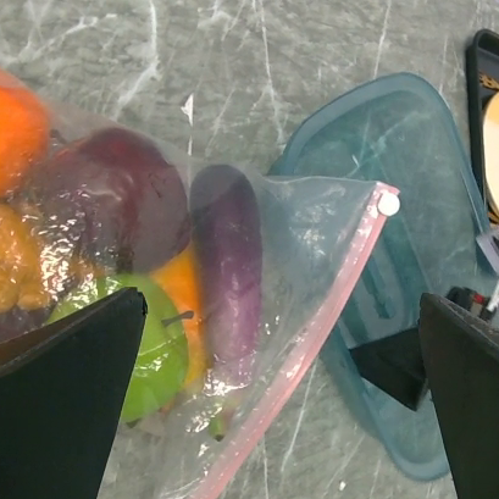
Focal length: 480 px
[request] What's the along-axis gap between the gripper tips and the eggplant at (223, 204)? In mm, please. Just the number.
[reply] 133
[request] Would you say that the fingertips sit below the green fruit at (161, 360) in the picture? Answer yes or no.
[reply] No
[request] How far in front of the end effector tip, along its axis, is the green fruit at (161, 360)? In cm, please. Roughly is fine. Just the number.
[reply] 3
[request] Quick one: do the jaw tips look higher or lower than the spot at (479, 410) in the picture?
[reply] Higher
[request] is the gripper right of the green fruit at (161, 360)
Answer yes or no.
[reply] Yes
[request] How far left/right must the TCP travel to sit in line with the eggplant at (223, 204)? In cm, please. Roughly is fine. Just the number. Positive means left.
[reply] +4
